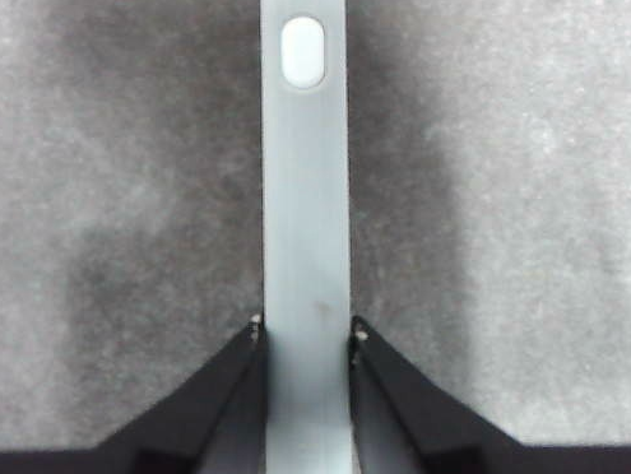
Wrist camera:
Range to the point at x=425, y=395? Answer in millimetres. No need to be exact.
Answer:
about 95 millimetres
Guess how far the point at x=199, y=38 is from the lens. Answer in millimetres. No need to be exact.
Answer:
about 145 millimetres
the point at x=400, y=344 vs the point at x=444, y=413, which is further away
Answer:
the point at x=400, y=344
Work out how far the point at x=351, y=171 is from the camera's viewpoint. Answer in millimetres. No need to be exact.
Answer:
about 147 millimetres
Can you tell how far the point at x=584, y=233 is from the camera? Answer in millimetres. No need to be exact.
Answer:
about 155 millimetres
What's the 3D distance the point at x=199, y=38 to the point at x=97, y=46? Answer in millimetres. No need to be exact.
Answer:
about 25 millimetres
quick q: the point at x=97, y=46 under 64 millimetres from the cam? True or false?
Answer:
false
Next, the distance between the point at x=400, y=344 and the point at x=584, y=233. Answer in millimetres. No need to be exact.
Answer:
about 58 millimetres
